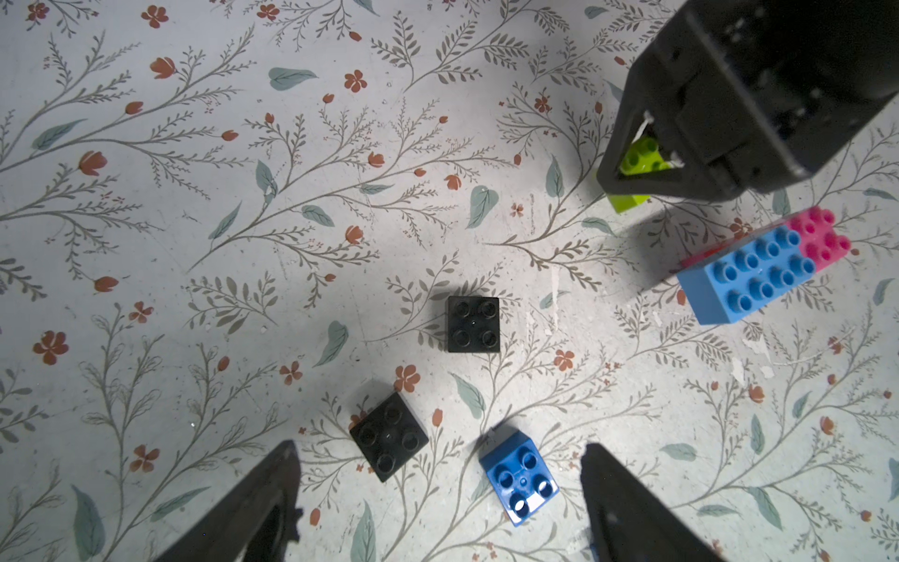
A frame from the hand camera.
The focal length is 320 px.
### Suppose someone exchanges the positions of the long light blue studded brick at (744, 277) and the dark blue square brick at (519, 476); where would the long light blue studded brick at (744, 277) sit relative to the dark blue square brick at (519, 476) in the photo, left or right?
left

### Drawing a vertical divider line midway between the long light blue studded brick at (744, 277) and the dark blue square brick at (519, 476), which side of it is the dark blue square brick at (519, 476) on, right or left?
left

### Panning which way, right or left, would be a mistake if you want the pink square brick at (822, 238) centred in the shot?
left

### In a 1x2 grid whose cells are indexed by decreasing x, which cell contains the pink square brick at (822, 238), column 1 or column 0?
column 0

